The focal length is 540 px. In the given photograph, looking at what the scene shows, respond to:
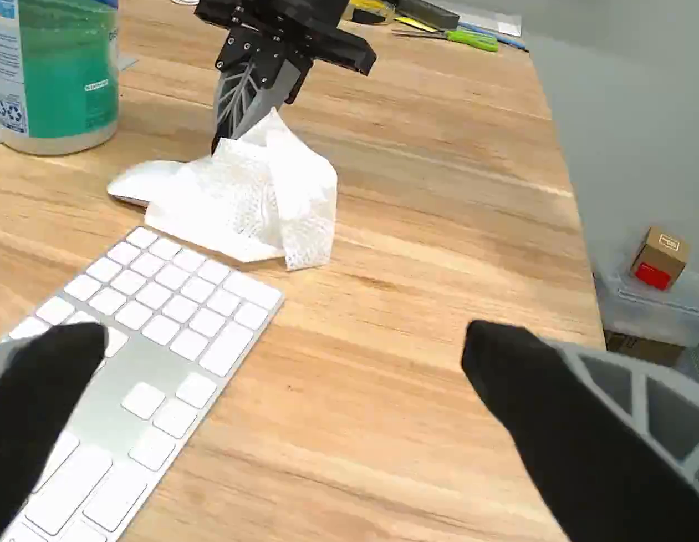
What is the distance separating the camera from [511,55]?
2.972 feet

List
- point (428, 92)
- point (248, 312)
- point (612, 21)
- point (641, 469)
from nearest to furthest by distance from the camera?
point (641, 469), point (248, 312), point (428, 92), point (612, 21)

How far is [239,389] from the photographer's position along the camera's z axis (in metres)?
0.286

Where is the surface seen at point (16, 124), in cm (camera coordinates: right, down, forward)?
(-26.4, -11.2, 38.5)

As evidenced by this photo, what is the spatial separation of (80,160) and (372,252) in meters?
0.251

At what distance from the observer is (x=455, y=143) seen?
576 mm

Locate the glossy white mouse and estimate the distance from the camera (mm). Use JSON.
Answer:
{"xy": [142, 181], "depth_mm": 383}

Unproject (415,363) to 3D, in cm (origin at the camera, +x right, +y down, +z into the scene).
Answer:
(3.9, 5.5, 32.6)

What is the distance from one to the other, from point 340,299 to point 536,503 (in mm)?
157

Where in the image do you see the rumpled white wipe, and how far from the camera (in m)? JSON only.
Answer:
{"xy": [260, 199], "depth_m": 0.355}

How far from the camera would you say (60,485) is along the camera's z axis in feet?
0.724

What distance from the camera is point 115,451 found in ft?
0.783

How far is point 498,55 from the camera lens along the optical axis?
2.924 ft

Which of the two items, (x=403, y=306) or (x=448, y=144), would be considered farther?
(x=448, y=144)

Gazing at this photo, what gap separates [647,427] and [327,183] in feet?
0.968

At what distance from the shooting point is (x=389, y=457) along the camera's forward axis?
0.906 ft

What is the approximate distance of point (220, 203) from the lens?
0.362 metres

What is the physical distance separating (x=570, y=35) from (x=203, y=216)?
1144 millimetres

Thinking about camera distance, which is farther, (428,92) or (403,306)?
(428,92)

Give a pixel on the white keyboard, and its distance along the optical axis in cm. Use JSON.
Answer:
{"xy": [169, 308], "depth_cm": 30.8}

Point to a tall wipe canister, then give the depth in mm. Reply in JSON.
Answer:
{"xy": [52, 9], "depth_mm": 333}
